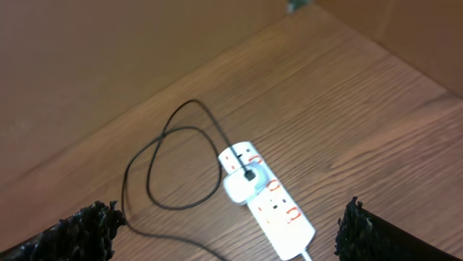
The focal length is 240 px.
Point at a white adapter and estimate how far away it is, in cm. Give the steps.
Pixel: (259, 191)
Endpoints: (253, 215), (286, 191)
Size in pixels = √((286 - 253)² + (215 - 191)²) = 41 px
True size ≈ 6.6 cm
Depth = focal length · true size / size in pixels = 240 · 6.6 / 41 = 38.6 cm
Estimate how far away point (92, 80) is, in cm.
49.4
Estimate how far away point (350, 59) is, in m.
0.49
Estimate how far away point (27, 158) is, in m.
0.55
